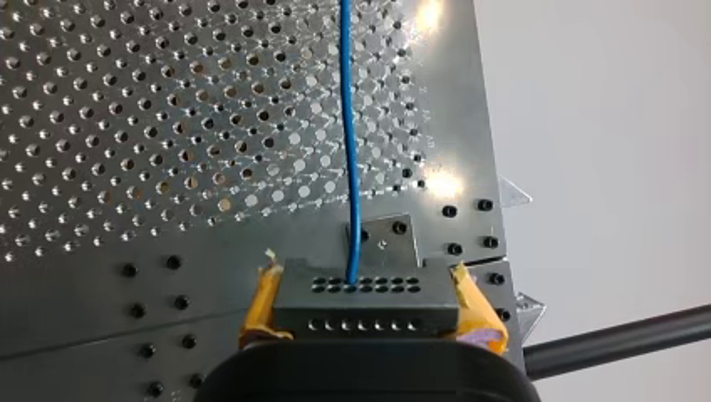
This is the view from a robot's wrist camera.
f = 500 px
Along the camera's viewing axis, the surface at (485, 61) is forty-two centimetres out.
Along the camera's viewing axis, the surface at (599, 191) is forty-five centimetres out.
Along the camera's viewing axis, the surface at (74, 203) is thirty-six centimetres out.
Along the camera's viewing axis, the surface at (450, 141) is thirty-nine centimetres out.
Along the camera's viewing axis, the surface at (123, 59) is thirty-six centimetres out.
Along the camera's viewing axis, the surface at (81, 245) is thirty-six centimetres out.
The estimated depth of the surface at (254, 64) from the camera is thirty-seven centimetres.
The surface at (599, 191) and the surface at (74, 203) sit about forty-two centimetres from each other.
